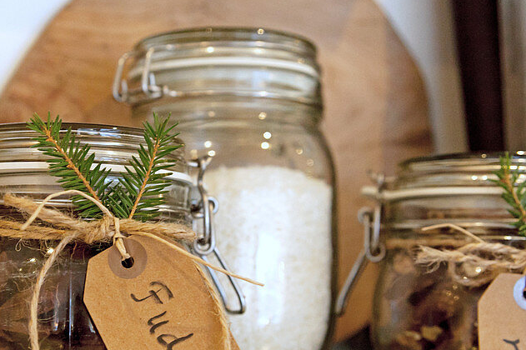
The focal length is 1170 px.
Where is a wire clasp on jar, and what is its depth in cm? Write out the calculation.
Pixel: (209, 236)
Opposite edges: (192, 161), (231, 313)
Span in the image = sqrt((231 - 192)^2 + (313 - 161)^2) = 157 px
Physical span: about 7.0 cm
Depth = focal length * physical span / span in the image = 1170 * 7.0 / 157 = 52.2 cm
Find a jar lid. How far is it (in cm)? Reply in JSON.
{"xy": [29, 166], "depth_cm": 48.8}
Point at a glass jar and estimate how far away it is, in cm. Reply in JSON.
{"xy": [254, 174], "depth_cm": 56.0}
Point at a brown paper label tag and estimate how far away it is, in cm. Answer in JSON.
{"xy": [167, 344], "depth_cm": 45.6}
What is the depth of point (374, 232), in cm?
58.9
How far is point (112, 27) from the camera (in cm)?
63.5
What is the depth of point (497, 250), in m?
0.526
